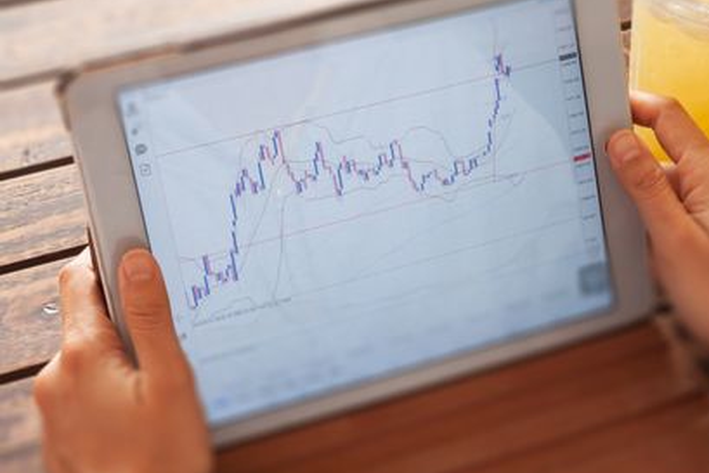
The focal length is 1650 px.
Next: overall length of the tablet seen at (373,193). Say it as you would aloud.
Two hundred twenty millimetres.
